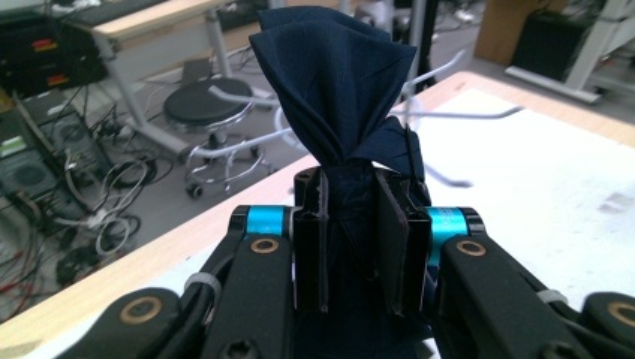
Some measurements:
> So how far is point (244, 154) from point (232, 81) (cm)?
roughly 39.5cm
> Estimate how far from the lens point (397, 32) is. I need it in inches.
roughly 87.0in
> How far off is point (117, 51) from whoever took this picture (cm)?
roughly 147.2cm
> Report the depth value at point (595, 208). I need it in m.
roughly 0.408m
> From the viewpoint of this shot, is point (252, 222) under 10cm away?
yes
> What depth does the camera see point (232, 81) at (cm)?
roughly 122.0cm
